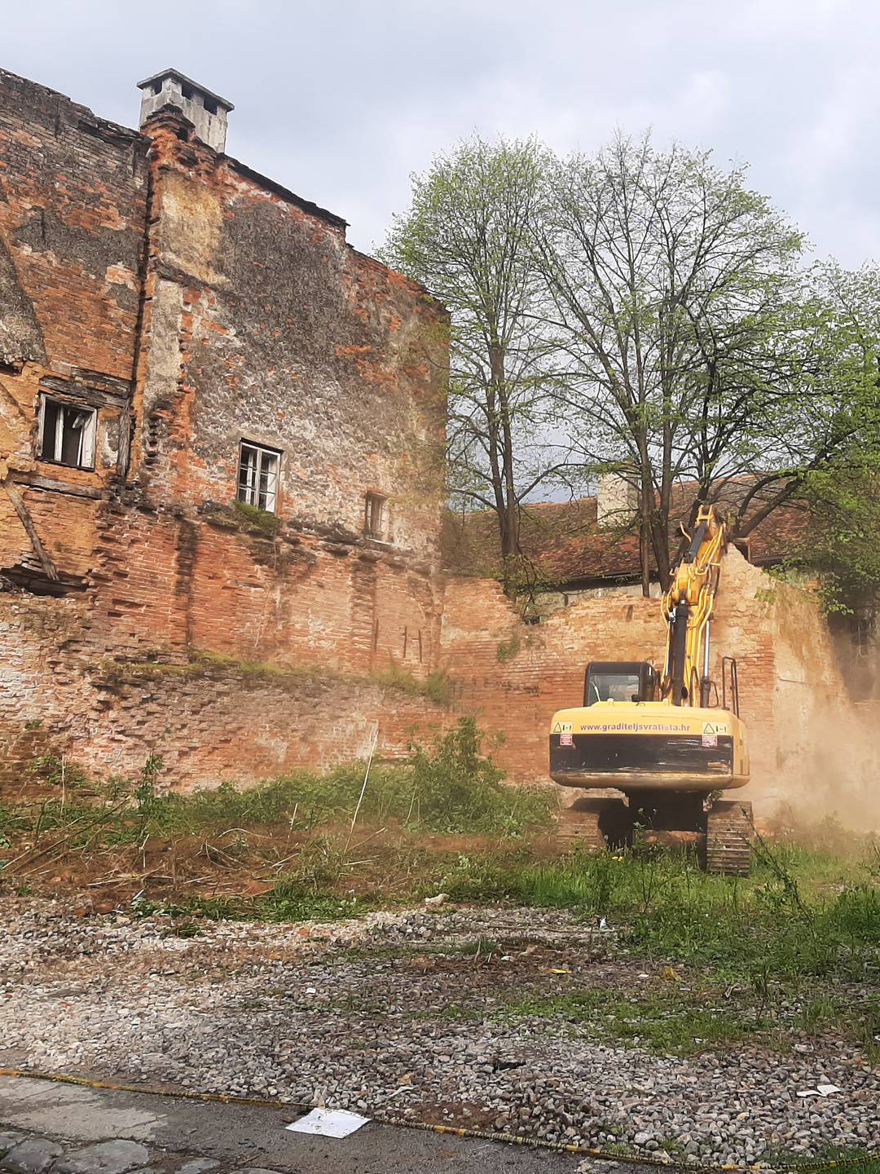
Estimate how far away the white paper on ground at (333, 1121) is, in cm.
443.0
